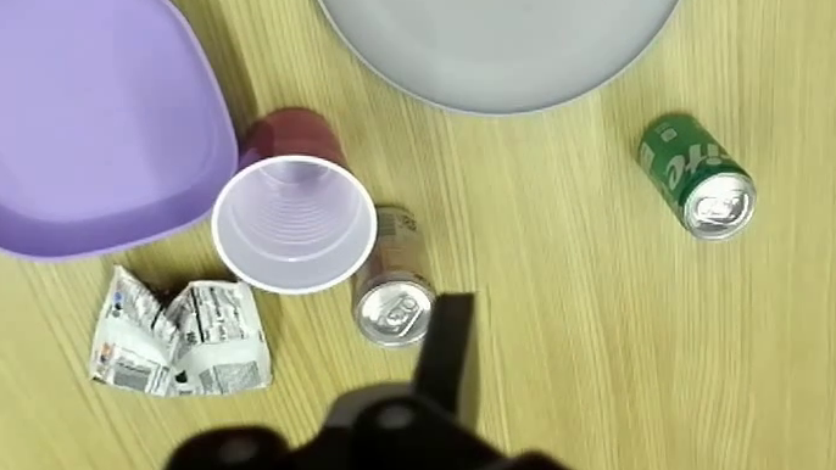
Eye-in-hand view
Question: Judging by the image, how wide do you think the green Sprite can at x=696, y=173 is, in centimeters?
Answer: approx. 5.5 cm

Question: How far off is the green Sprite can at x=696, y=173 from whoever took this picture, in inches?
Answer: approx. 23.7 in

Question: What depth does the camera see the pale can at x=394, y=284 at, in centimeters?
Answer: approx. 57.2 cm

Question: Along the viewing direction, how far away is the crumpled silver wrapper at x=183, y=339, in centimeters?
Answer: approx. 63.5 cm

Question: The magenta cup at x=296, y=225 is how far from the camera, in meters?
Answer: approx. 0.590 m

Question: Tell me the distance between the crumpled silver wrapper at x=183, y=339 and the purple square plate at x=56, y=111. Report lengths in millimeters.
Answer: approx. 177 mm

